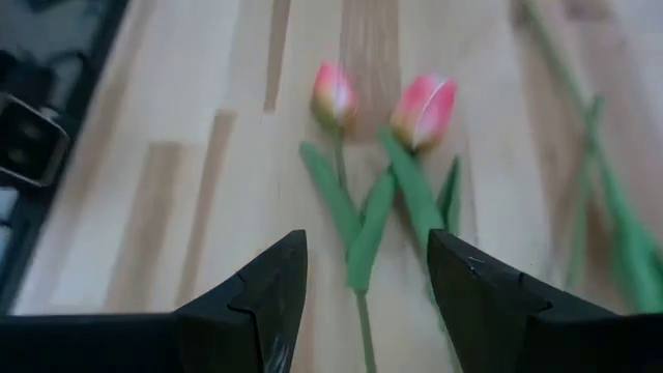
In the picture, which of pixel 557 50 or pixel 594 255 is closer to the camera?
pixel 594 255

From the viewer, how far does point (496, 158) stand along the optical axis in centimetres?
22.1

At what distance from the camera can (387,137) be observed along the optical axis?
0.724 feet

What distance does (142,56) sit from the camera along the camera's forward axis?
10.80 inches

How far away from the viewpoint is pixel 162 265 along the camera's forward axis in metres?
0.21

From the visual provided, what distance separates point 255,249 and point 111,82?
18.8 cm

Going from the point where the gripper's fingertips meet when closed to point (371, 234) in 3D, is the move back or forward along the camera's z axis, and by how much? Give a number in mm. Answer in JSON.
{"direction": "forward", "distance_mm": 89}

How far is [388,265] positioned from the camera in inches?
7.82

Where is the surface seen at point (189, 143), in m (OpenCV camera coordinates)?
(-0.105, -0.032, 0.239)

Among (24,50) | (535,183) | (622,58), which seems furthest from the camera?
(24,50)

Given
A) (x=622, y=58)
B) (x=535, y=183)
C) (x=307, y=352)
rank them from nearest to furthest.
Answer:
(x=307, y=352) → (x=535, y=183) → (x=622, y=58)

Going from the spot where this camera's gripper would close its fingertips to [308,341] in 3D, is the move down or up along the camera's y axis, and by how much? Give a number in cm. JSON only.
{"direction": "down", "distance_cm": 6.6}

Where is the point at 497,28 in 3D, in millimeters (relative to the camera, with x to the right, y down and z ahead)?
(128, -127, 264)

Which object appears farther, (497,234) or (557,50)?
(557,50)

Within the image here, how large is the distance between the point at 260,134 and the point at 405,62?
0.12 m

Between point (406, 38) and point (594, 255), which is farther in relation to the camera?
point (406, 38)

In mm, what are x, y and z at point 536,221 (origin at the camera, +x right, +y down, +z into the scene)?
(122, 20, 204)

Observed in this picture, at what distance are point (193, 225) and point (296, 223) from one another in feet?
0.22

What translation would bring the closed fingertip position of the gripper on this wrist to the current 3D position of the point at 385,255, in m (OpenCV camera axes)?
(0.019, 0.021, 0.092)

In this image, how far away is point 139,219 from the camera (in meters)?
0.22

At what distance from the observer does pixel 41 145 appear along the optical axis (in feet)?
0.71

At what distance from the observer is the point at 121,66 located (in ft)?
0.89

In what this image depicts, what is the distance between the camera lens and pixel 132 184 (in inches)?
9.02

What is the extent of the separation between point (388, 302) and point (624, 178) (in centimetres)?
16.9

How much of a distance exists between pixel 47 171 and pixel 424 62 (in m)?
0.27

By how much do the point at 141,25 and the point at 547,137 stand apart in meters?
0.34

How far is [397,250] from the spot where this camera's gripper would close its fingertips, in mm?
98
